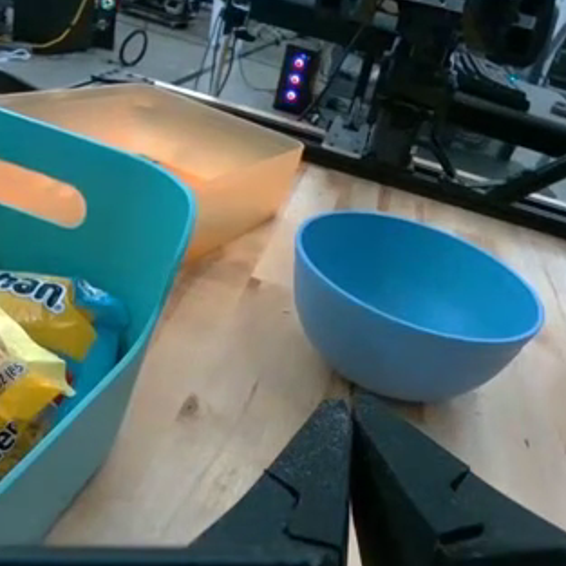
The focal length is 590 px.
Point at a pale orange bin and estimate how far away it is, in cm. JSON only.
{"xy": [141, 116], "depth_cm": 58.3}
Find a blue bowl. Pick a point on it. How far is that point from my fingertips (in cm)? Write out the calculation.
Where the fingertips would meet: at (348, 420), depth ≈ 11.0 cm
Blue bowl: at (387, 337), depth ≈ 29.1 cm
Forward = object depth - fingertip depth = 29.1 - 11.0 = 18.1 cm
Right of the fingertips ≈ 3.6 cm
Down from the fingertips ≈ -1.0 cm
Total distance = sqrt(forward^2 + right^2 + down^2) = sqrt(18.1^2 + 3.6^2 + (-1.0)^2) = 18.5 cm
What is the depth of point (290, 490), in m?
0.069
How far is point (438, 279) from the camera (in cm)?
41.0
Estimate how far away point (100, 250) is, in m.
0.261
